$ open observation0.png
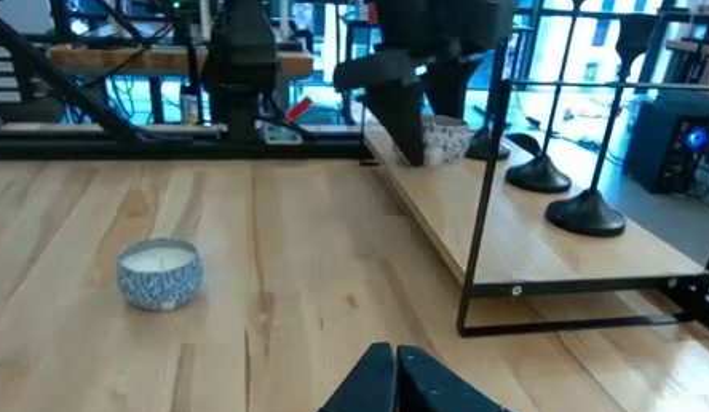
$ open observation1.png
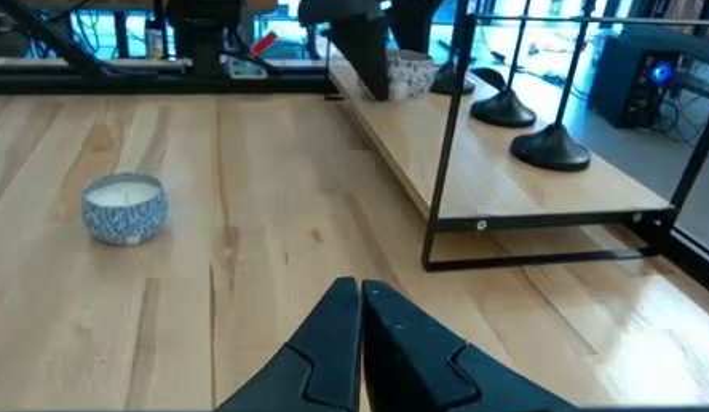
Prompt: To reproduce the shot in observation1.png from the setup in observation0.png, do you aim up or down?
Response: Down

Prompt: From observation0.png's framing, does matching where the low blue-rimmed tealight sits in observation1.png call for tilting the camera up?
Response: No

